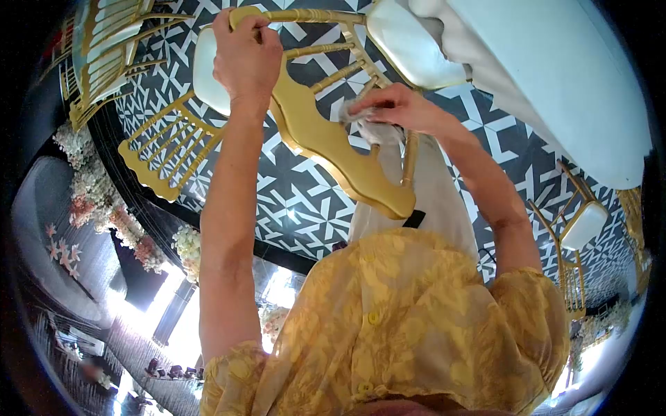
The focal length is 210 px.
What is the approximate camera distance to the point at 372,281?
206 mm

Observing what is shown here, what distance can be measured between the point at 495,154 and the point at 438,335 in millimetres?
1277

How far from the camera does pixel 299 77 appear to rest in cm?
105.0

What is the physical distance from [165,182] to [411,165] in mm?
846

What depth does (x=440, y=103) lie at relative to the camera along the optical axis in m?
0.914

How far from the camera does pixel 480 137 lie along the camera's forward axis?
0.947 metres

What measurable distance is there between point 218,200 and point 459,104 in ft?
3.810

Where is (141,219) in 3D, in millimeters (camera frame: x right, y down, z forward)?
(-5460, 435, 4131)

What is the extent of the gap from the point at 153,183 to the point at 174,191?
142 mm

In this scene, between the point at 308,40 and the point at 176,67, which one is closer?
the point at 308,40

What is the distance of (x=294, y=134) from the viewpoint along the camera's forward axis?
26.5 centimetres

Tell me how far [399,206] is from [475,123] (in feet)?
3.232

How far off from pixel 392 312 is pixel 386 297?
1.9 centimetres

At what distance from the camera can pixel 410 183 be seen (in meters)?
0.370

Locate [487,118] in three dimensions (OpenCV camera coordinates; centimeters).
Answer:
(83.0, -46.5, 86.5)

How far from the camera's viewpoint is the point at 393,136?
0.323 metres

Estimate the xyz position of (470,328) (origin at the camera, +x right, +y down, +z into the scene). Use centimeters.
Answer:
(11.9, 10.9, 13.4)

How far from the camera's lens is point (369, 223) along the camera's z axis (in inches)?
19.65

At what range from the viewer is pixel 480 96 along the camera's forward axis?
80.4cm

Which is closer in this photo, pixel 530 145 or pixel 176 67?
pixel 530 145
